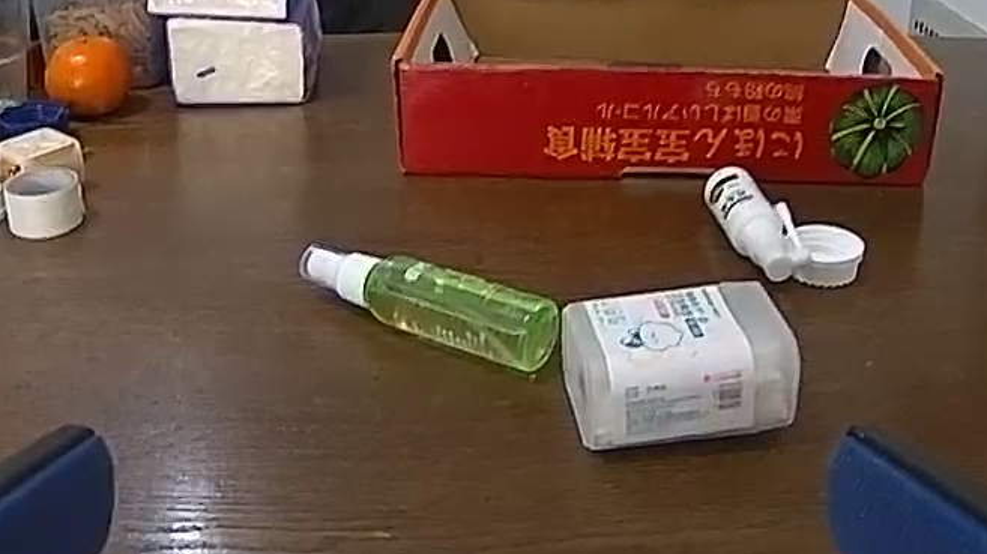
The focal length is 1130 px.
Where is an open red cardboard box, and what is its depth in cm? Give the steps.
Pixel: (669, 120)
Edges: (391, 77), (945, 89)
Apparent size = √((945 − 391)² + (89 − 77)²) = 554 px
Actual size ≈ 33.5 cm
Distance = focal length × actual size ÷ apparent size = 1130 × 33.5 ÷ 554 = 68.3 cm
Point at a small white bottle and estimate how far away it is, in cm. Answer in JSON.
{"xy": [747, 218], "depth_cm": 57.3}
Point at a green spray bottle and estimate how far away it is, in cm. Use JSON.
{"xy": [443, 308], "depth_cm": 49.1}
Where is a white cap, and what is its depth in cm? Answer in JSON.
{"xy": [834, 255], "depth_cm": 55.0}
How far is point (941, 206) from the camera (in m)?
0.64
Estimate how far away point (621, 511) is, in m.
0.39
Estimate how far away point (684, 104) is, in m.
0.65
